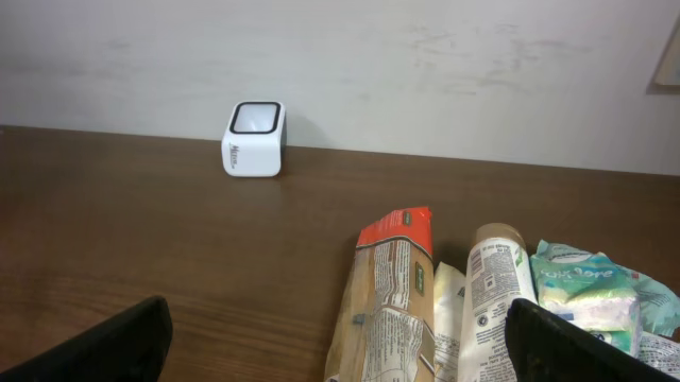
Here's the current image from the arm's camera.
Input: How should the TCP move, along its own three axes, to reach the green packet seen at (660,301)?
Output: right: 253 millimeters, down: 120 millimeters, forward: 138 millimeters
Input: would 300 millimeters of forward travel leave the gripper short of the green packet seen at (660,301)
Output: no
